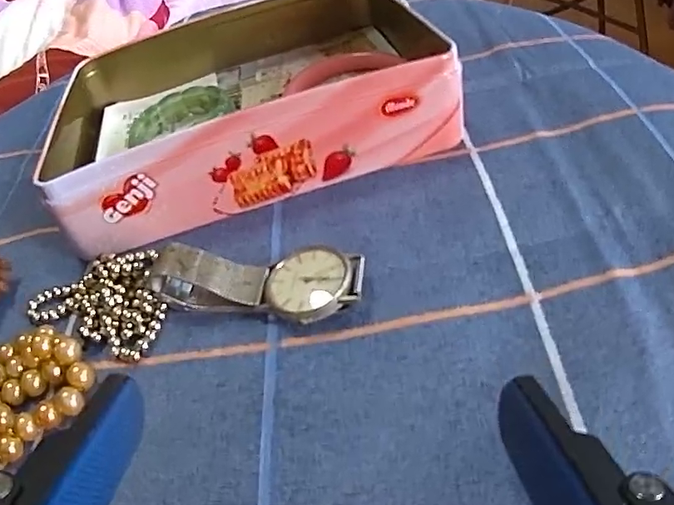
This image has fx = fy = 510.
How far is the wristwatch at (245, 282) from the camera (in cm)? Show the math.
True span ≈ 8.0 cm
Edges: (146, 281), (362, 285)
Span in pixels = √((362 − 146)² + (285 − 281)²) = 216 px
Depth = focal length × true span / span in pixels = 510 × 8.0 / 216 = 18.9 cm
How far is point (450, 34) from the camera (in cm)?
30.4
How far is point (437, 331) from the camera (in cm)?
16.4
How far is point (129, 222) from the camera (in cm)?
21.6
